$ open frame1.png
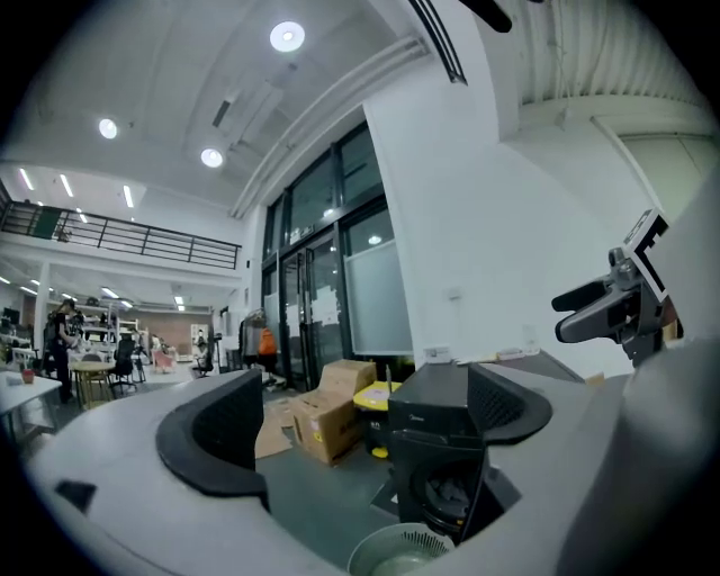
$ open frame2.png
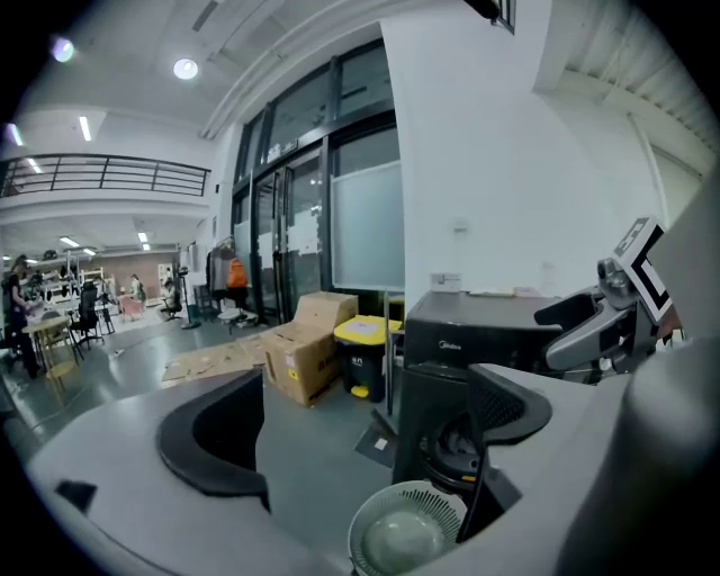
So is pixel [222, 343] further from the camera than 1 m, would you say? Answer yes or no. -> yes
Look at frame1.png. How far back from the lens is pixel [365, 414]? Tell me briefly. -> The camera's distance to pixel [365, 414] comes out to 1.09 m.
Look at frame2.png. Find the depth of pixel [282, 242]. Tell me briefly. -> The distance from the camera to pixel [282, 242] is 2.12 m.
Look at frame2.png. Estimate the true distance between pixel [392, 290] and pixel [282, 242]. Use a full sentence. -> Measured point to point, pixel [392, 290] and pixel [282, 242] are 1.58 m apart.
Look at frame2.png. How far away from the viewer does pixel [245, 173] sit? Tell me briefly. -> In camera coordinates, pixel [245, 173] has a depth of 2.66 m.
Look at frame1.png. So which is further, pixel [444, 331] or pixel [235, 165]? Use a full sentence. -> Checking pixel [444, 331] against pixel [235, 165], the farther from the camera turns out to be pixel [235, 165].
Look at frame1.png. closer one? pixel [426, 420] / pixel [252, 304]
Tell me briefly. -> Depth-wise, of pixel [426, 420] and pixel [252, 304], the nearer is pixel [426, 420].
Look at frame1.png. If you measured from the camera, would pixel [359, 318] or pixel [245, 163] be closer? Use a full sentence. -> Of pixel [359, 318] and pixel [245, 163], the shallower in depth is pixel [359, 318].
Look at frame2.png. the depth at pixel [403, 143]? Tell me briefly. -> The distance between the lens and pixel [403, 143] is 1.03 m.
